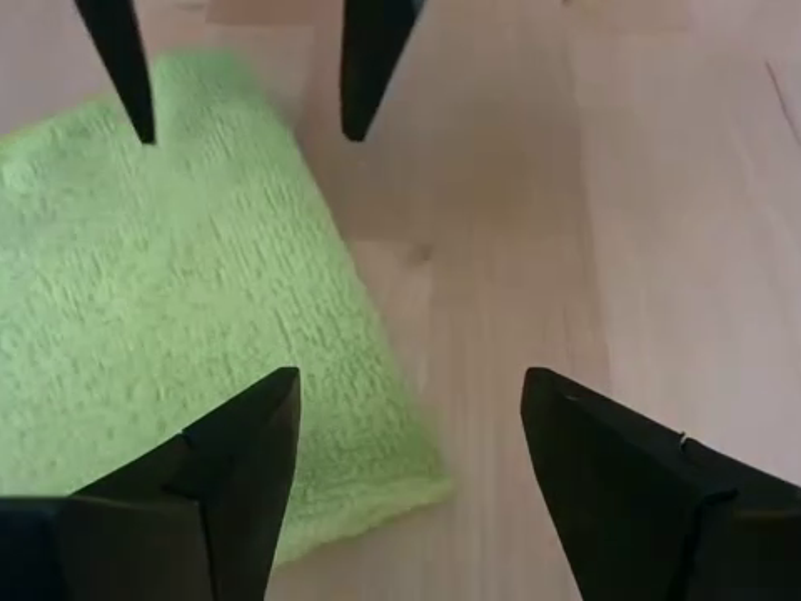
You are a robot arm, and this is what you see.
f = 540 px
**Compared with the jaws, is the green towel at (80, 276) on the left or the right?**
Left!

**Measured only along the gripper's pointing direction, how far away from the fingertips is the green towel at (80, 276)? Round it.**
0.05 m along the approach axis.

